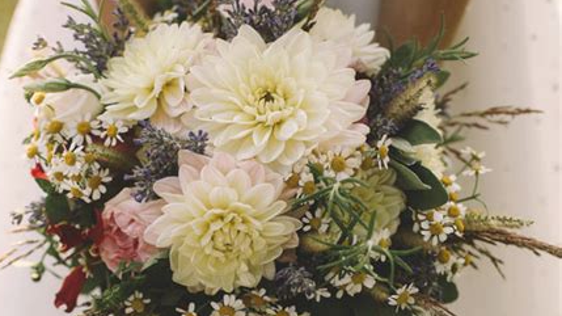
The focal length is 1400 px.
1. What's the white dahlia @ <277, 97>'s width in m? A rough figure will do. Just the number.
0.12
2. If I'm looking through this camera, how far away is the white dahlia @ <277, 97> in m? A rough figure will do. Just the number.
0.95
